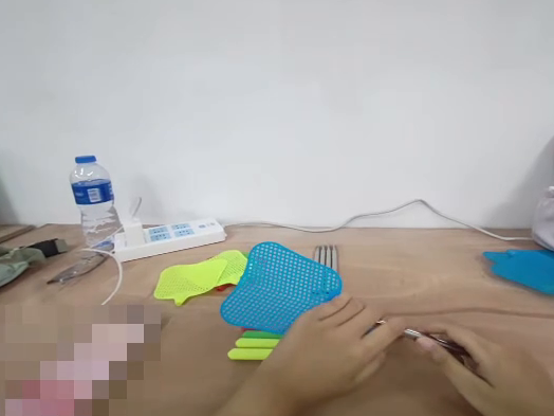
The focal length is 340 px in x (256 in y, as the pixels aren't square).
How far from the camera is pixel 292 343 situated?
0.31 metres

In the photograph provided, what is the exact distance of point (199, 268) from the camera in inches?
23.27

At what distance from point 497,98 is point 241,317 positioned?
0.66m

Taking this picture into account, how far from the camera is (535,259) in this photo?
548 millimetres

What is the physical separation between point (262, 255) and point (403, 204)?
0.46 metres

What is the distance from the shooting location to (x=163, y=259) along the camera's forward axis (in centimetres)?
65.2

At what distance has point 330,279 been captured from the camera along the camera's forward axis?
33.6 cm

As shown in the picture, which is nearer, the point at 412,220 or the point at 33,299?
the point at 33,299

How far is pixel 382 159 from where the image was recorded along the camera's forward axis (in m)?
0.66

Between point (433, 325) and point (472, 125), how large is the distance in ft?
1.69

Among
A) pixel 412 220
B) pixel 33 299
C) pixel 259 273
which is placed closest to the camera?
pixel 259 273

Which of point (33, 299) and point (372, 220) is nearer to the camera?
point (33, 299)

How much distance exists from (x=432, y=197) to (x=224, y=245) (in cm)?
44.3

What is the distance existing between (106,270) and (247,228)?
0.27 meters

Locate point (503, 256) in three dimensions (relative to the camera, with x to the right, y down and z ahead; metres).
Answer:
(0.387, 0.108, 0.568)

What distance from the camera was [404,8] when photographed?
526 millimetres

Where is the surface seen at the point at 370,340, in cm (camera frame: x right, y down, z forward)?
(7.9, 14.3, 30.0)

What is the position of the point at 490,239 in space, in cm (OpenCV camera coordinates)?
(41.9, 8.2, 64.7)

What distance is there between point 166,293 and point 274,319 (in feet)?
0.80

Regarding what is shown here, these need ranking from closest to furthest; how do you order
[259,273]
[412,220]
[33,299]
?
[259,273]
[33,299]
[412,220]

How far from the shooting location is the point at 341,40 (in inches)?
22.16

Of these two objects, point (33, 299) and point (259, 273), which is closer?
point (259, 273)

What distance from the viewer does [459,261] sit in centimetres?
57.2
